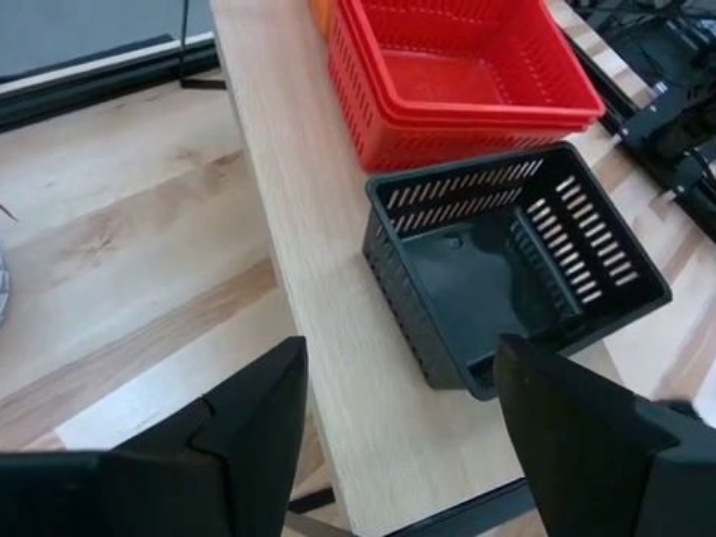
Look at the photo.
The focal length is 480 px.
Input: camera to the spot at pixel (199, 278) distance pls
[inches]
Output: 15.2 in from the camera.
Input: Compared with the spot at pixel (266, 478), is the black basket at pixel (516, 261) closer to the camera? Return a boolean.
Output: False
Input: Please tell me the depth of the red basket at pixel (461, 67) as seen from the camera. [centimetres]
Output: Close to 36.6 cm.
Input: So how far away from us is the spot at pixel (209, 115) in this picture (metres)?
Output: Estimated at 0.459 m.
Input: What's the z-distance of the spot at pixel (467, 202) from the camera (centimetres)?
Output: Estimated at 29.1 cm.
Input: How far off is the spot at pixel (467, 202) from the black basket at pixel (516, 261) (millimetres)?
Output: 56 mm
